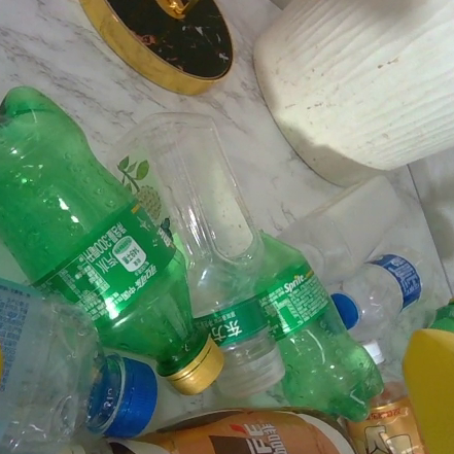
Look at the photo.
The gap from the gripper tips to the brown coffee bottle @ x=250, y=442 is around 117 mm.
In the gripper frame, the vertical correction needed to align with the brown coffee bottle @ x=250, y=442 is 106 mm down.
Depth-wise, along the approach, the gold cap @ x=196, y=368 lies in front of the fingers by 66 mm.
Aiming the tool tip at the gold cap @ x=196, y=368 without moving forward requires 3 mm left and 84 mm down.
